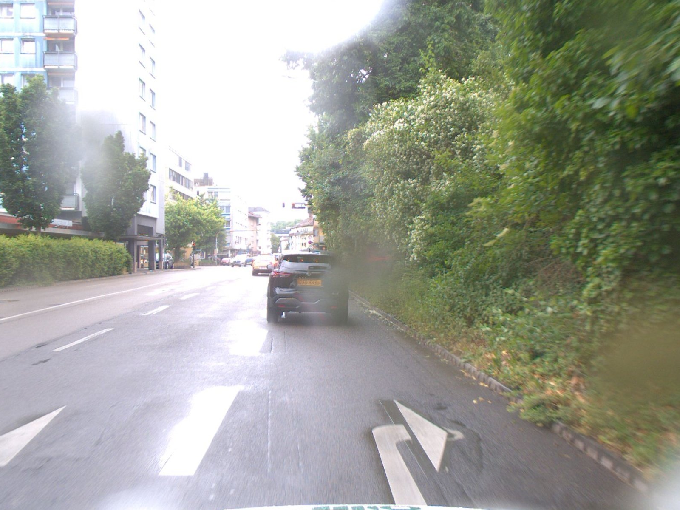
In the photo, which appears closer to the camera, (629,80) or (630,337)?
(629,80)

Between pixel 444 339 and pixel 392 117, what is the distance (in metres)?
6.20

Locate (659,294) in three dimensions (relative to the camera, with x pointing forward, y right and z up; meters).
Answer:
(5.83, 2.70, -0.32)

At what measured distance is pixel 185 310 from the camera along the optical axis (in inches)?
724

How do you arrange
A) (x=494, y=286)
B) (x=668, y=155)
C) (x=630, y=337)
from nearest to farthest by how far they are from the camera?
(x=668, y=155), (x=630, y=337), (x=494, y=286)

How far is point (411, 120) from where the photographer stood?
16024mm

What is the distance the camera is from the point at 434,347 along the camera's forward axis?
1157 centimetres

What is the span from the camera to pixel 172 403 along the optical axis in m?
7.03

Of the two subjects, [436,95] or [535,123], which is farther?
[436,95]

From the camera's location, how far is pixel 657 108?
5172 millimetres

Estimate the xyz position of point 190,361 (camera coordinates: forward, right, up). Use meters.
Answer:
(9.74, -2.13, -1.45)

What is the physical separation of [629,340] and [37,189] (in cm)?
3757

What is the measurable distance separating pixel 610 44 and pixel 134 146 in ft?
180

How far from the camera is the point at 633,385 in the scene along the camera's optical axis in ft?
18.9

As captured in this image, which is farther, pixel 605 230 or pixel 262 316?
pixel 262 316

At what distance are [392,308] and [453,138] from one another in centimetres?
402

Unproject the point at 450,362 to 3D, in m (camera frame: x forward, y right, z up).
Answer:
(9.97, 1.59, -1.48)

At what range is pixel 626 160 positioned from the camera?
5.53 m

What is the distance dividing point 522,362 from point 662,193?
301cm

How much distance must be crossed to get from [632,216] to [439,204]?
311 inches

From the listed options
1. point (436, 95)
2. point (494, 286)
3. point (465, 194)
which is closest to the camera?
point (494, 286)

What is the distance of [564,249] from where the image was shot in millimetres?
6859

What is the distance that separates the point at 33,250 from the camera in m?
34.1
